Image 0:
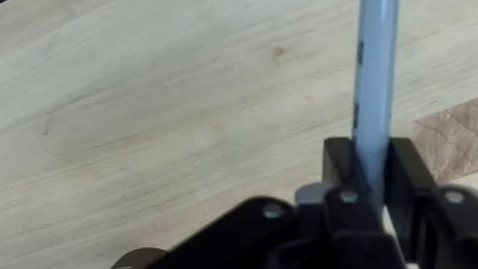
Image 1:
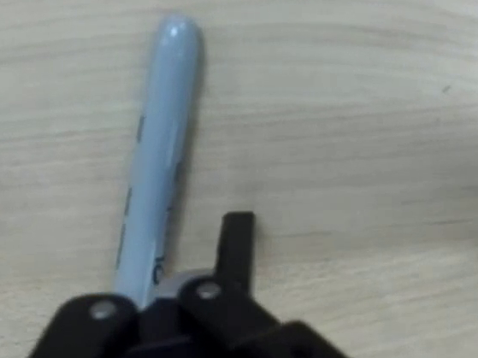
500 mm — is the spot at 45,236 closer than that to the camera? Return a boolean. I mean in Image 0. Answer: True
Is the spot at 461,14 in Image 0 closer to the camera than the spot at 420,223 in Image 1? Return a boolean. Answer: False
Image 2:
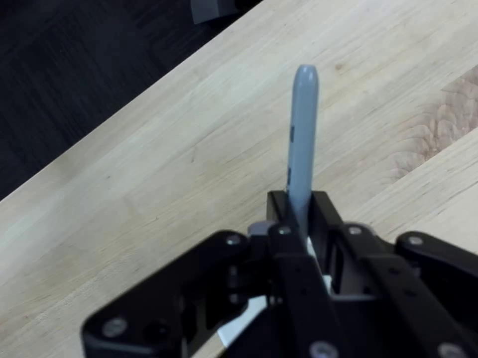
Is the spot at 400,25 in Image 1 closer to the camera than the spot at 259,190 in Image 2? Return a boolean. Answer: True
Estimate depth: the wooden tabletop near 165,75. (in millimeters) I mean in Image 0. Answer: 315 mm.
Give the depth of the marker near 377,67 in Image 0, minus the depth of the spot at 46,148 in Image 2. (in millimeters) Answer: -1085 mm.
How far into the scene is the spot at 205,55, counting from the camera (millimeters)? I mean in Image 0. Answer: 308 mm.
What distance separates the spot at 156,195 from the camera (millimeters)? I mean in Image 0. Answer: 340 mm.
